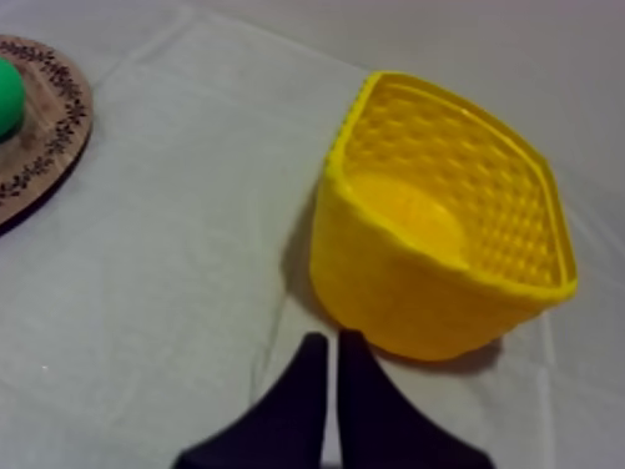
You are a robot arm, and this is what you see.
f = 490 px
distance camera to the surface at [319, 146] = 45.8 centimeters
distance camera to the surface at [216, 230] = 34.9 centimeters
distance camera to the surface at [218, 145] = 41.3 centimeters
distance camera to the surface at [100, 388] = 24.1 centimeters
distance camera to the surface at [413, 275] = 25.0 centimeters
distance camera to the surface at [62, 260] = 28.6 centimeters
